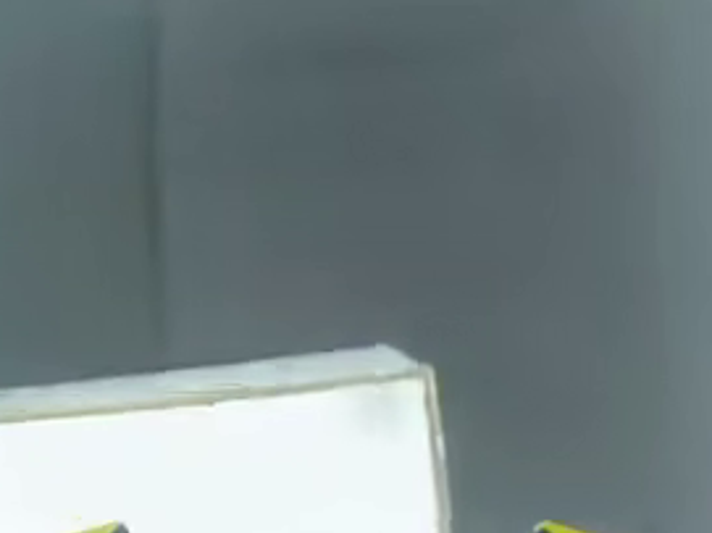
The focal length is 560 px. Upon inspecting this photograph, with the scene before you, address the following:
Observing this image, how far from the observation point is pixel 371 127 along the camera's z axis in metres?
0.328

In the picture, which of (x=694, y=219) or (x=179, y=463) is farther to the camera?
(x=694, y=219)

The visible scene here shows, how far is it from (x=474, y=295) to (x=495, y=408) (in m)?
0.070

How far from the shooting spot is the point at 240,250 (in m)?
0.318

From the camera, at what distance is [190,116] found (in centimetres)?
32.1

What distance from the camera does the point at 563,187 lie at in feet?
1.097

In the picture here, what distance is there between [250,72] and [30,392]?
24.0cm

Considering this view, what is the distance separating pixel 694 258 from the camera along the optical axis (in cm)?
33.9

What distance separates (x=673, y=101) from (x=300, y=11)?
269 mm

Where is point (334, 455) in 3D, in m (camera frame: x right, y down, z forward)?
(-0.012, 0.109, 0.308)

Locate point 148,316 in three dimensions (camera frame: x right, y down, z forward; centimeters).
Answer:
(-12.2, 2.8, 31.1)

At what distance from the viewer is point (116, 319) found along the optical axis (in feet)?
1.017

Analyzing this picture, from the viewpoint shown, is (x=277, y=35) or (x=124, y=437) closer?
(x=124, y=437)

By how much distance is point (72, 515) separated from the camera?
29.4cm

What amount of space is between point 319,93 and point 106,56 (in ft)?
0.471

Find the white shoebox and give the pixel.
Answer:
(151, 494)

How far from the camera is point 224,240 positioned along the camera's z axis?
31.7 centimetres
